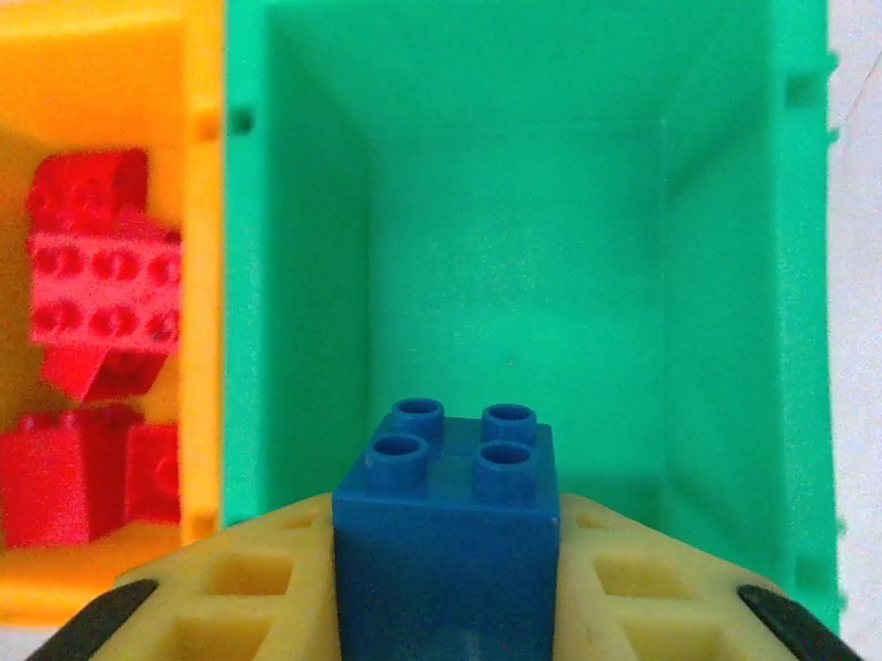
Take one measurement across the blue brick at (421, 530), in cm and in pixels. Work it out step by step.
True span ≈ 3.0 cm
Edges: (335, 530), (558, 530)
Span in pixels = 558 − 335 = 223 px
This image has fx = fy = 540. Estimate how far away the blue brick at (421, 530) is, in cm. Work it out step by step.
Depth = focal length × true span ÷ span in pixels = 540 × 3.0 ÷ 223 = 7.3 cm
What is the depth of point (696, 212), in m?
0.142
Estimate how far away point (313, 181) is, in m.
0.138
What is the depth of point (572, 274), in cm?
17.7
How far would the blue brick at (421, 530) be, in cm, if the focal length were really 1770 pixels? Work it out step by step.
Depth = focal length × true span ÷ span in pixels = 1770 × 3.0 ÷ 223 = 23.8 cm
